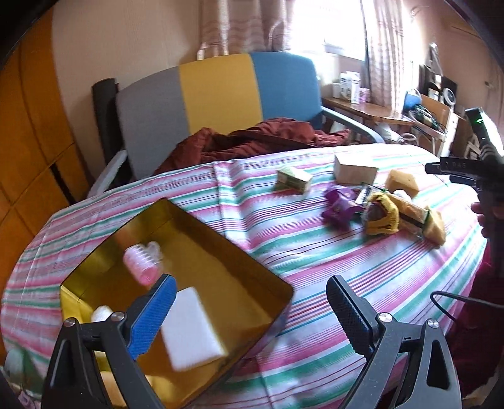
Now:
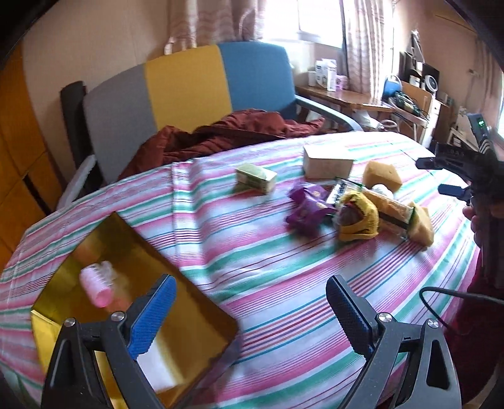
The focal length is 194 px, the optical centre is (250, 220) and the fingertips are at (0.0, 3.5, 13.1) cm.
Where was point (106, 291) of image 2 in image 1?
[152, 269]
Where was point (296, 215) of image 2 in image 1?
[331, 210]
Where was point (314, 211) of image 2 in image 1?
[346, 208]
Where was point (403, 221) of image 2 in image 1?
[419, 222]
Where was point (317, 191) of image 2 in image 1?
[347, 192]
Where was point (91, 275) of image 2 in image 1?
[135, 254]
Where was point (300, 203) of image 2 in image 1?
[334, 201]
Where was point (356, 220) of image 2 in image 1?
[381, 216]
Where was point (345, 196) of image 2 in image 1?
[372, 196]
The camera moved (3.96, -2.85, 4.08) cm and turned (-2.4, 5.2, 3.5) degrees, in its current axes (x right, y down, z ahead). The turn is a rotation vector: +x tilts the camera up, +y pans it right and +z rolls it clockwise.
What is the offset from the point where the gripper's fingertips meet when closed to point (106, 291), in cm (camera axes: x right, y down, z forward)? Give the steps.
In image 1: (152, 269)
Lens distortion: too large to triangulate
Depth ≈ 20.1 cm
Right of the camera ≈ -20.0 cm
Down from the camera ≈ 10.0 cm
From the fingertips = (right, down, depth) - fingertips = (-20.0, 10.0, 20.1) - (0.0, 3.5, 13.1) = (-20.0, 6.5, 7.0) cm
Between the fingers? no
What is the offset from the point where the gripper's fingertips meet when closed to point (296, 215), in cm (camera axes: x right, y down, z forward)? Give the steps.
In image 1: (331, 210)
Lens distortion: small
With the camera's turn undone = (331, 210) rotated by (2.4, -5.2, -3.5) degrees = (310, 198)
Shift in y = 198 - 215 = -17 px
Pixels from centre = 198 - 220 = -22 px
Depth = (focal length · move down - pixels from centre · move ahead) / shift = (194 · (-2.85) - (-22) · 4.08) / (-17) = (-552.9 - (-89.76)) / (-17) = -463.14 / (-17) = 27.2 cm
Right of the camera ≈ 6.6 cm
Down from the camera ≈ -0.7 cm
From the fingertips = (right, down, depth) - fingertips = (6.6, -0.7, 27.2) - (0.0, 3.5, 13.1) = (6.6, -4.2, 14.1) cm
Between the fingers? no
